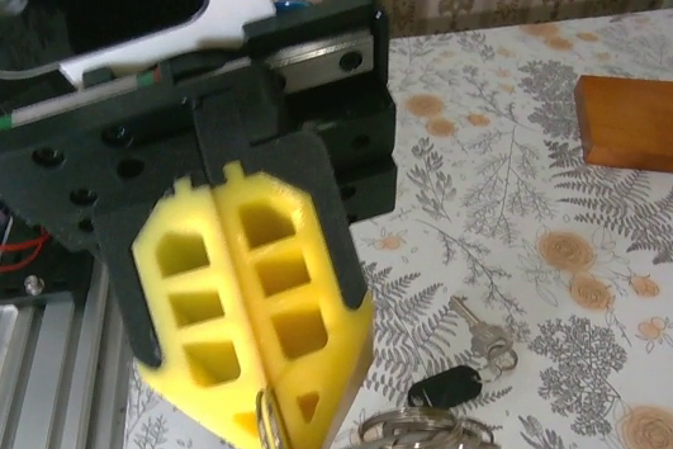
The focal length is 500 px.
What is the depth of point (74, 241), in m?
0.136
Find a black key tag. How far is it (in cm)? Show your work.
Pixel: (456, 386)
Edge pixels: (408, 405), (479, 376)
Span in the image = sqrt((479 - 408)**2 + (405 - 376)**2) = 77 px
Physical span ~ 4.8 cm
Distance = focal length * physical span / span in the image = 500 * 4.8 / 77 = 31.2 cm
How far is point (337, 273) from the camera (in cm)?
10.2
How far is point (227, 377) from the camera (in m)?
0.111
